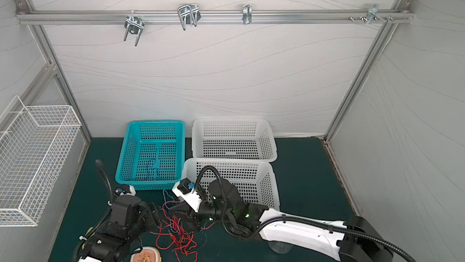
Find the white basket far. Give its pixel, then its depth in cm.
(248, 139), 123.3 cm
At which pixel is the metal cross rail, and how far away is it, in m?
(22, 17), 0.789 m
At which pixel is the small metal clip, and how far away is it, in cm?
(247, 16), 80.3 cm
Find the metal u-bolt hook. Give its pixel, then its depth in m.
(135, 24), 0.832 m
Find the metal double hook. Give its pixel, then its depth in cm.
(189, 14), 77.9 cm
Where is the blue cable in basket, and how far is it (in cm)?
(160, 165), 113.4 cm
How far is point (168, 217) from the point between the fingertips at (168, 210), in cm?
8.0
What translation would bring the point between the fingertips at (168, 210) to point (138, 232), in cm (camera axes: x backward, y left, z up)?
10.3, 6.5, -3.8
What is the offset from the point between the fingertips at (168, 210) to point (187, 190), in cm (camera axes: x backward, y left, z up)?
9.8, -6.0, 7.1
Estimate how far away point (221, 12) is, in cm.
80.2
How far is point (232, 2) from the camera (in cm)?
80.8
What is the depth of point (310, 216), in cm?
55.5
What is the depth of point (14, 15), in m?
0.782
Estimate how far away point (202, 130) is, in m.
1.209
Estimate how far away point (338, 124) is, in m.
1.182
